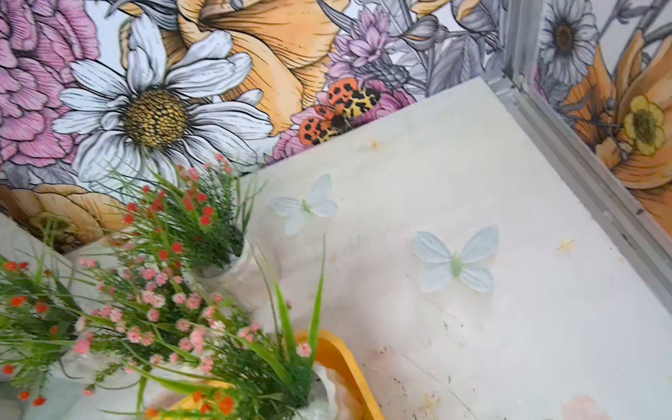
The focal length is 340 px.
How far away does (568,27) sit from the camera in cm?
45.8

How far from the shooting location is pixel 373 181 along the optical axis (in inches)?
20.16

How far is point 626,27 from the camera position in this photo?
37.1 cm

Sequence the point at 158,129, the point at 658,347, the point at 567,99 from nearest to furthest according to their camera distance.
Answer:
the point at 658,347
the point at 567,99
the point at 158,129

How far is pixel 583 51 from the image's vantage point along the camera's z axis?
444mm

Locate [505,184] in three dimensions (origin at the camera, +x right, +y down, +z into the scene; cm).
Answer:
(22.5, -2.9, 43.7)

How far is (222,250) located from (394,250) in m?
0.208

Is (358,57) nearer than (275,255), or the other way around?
(275,255)

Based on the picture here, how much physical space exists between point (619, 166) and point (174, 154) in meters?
0.656

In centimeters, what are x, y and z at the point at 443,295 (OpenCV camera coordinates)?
(12.6, 9.4, 38.0)

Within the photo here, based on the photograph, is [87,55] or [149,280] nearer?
[149,280]

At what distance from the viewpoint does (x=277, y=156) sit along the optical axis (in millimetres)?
631

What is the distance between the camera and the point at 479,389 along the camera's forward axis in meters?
0.314

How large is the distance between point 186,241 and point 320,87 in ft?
1.028

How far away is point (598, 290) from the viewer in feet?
1.084

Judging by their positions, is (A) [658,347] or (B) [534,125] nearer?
(A) [658,347]

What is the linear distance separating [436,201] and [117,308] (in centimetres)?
37.1

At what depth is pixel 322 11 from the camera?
0.490 meters

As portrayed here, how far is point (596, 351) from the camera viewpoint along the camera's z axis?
301 mm

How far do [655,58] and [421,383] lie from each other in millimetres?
400

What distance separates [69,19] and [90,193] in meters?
0.261

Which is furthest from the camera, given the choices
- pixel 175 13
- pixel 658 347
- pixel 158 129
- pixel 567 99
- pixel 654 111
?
pixel 158 129

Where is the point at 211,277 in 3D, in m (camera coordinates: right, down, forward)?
(-0.140, 0.073, 0.393)
